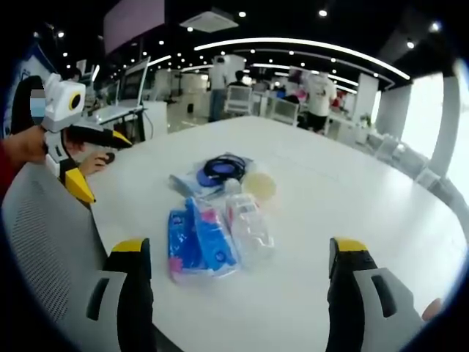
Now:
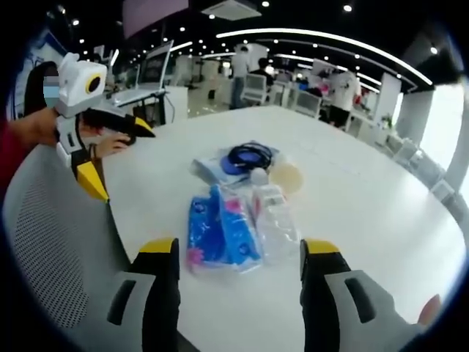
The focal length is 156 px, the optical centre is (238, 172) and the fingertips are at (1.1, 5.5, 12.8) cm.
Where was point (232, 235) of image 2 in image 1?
[208, 243]
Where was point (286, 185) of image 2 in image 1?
[260, 193]
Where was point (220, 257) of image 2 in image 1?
[198, 265]
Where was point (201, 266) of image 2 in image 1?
[180, 273]
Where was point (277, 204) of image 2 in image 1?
[249, 211]
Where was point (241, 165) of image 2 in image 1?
[215, 177]
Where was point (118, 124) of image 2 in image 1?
[98, 139]
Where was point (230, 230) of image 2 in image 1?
[206, 239]
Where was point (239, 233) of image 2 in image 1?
[215, 241]
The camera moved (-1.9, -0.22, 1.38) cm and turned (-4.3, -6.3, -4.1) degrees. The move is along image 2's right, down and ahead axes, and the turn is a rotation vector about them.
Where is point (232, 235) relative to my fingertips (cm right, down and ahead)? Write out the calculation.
Match in image 1: (208, 243)
Lens distortion: too large to triangulate
Estimated depth ≈ 20.4 cm
Right of the camera ≈ -0.8 cm
Down from the camera ≈ 8.7 cm
From the fingertips = (right, down, depth) − fingertips = (-0.8, 8.7, 20.4) − (1.1, 5.5, 12.8) = (-1.9, 3.2, 7.6) cm
Between the fingers? no
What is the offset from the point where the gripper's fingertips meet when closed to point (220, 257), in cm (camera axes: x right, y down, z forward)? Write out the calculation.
Match in image 1: (198, 265)
Lens distortion: too large to triangulate
Estimated depth ≈ 17.3 cm
Right of the camera ≈ -2.2 cm
Down from the camera ≈ 10.6 cm
From the fingertips = (right, down, depth) − fingertips = (-2.2, 10.6, 17.3) − (1.1, 5.5, 12.8) = (-3.3, 5.1, 4.5) cm
Between the fingers? no
